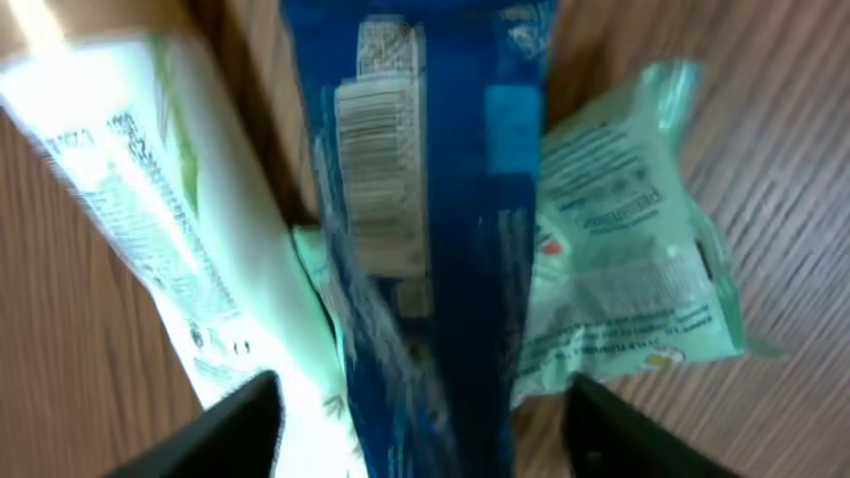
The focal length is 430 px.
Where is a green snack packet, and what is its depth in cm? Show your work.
Pixel: (635, 307)
Edge pixels: (585, 107), (630, 374)
Size in pixels = √((630 − 585)² + (374 − 107)²) = 271 px
True size ≈ 6.8 cm
Depth = focal length × true size ÷ size in pixels = 430 × 6.8 ÷ 271 = 10.8 cm
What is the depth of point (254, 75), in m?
0.133
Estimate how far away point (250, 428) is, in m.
0.078
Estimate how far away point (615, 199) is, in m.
0.100
